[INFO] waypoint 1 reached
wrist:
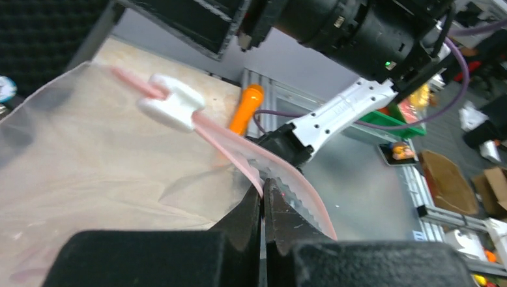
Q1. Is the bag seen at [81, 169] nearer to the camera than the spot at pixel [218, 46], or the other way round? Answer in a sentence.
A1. The nearer to the camera, of the spot at pixel [218, 46] and the bag seen at [81, 169], is the spot at pixel [218, 46].

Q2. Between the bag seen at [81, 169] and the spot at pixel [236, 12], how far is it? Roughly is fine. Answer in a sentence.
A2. A string stretched from the spot at pixel [236, 12] to the bag seen at [81, 169] would measure 349 millimeters.

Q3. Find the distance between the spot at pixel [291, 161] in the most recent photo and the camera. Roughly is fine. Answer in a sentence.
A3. Seen from the camera, the spot at pixel [291, 161] in the most recent photo lies at a depth of 420 millimeters.

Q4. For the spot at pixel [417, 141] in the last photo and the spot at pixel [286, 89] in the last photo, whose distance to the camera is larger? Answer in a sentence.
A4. Measured from the camera, the farther of the spot at pixel [417, 141] in the last photo and the spot at pixel [286, 89] in the last photo is the spot at pixel [417, 141] in the last photo.

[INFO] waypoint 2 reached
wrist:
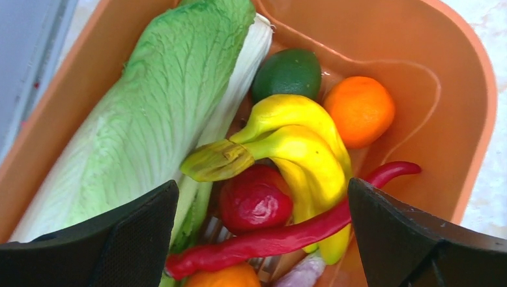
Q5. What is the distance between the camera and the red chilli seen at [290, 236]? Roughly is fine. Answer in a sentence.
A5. The red chilli seen at [290, 236] appears at a camera distance of 239 millimeters.

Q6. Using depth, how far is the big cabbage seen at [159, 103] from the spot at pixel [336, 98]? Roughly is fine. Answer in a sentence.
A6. The real-world distance between the big cabbage seen at [159, 103] and the spot at pixel [336, 98] is approximately 166 millimeters.

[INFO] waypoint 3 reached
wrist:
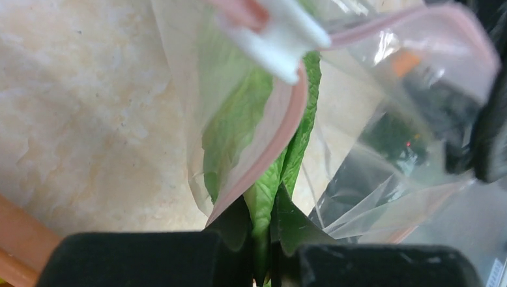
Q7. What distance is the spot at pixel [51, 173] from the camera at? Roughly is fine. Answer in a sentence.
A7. Along the camera's viewing axis, the spot at pixel [51, 173] is 283 millimeters out.

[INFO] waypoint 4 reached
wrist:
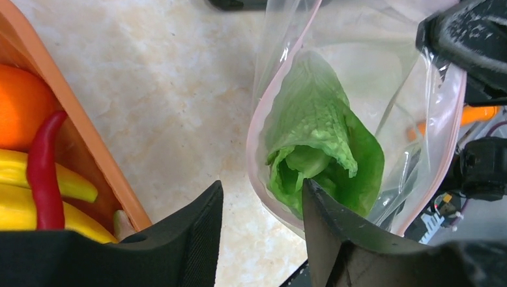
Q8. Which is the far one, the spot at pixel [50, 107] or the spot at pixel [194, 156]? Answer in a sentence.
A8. Of the spot at pixel [50, 107] and the spot at pixel [194, 156], the one farther from the camera is the spot at pixel [194, 156].

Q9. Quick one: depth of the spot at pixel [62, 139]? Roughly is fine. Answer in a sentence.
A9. The estimated depth of the spot at pixel [62, 139] from the camera is 286 millimeters.

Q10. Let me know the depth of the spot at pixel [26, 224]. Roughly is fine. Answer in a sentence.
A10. Seen from the camera, the spot at pixel [26, 224] lies at a depth of 210 millimeters.

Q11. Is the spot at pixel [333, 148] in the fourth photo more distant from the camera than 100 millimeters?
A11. Yes

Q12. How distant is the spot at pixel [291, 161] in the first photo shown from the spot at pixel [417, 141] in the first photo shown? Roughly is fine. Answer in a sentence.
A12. distance from the spot at pixel [417, 141] in the first photo shown to the spot at pixel [291, 161] in the first photo shown is roughly 717 millimeters

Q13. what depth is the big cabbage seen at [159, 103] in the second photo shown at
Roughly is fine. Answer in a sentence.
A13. Relative to the camera, the big cabbage seen at [159, 103] in the second photo shown sits at a depth of 196 millimeters.

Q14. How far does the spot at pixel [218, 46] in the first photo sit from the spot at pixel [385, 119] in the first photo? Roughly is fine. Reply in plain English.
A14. Straight-line distance, the spot at pixel [385, 119] in the first photo to the spot at pixel [218, 46] in the first photo: 724 millimeters.

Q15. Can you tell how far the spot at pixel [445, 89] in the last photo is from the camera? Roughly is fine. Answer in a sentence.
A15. Looking through the camera, the spot at pixel [445, 89] in the last photo is about 133 millimeters away.

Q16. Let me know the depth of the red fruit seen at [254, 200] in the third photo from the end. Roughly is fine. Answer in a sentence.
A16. From where the picture was taken, the red fruit seen at [254, 200] in the third photo from the end is about 249 millimeters away.

